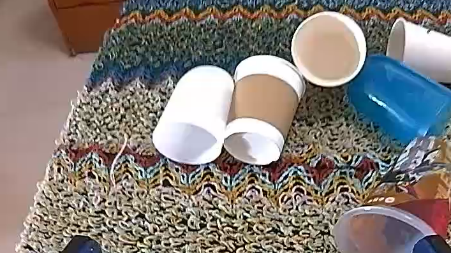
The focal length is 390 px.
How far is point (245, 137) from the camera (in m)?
0.34
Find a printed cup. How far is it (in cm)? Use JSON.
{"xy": [406, 215], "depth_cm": 24.1}
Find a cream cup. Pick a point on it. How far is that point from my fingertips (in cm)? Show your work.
Where the fingertips would meet: at (253, 232), depth ≈ 13.1 cm
Cream cup: at (329, 50), depth ≈ 36.9 cm
Forward = object depth - fingertip depth = 36.9 - 13.1 = 23.8 cm
Right of the fingertips ≈ 7.3 cm
Down from the fingertips ≈ -11.2 cm
Total distance = sqrt(forward^2 + right^2 + down^2) = sqrt(23.8^2 + 7.3^2 + (-11.2)^2) = 27.3 cm
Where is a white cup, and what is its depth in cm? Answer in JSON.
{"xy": [193, 116], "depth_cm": 34.5}
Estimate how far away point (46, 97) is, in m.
1.41
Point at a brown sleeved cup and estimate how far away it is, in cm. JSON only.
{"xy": [262, 113], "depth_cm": 33.8}
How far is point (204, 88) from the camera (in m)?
0.37
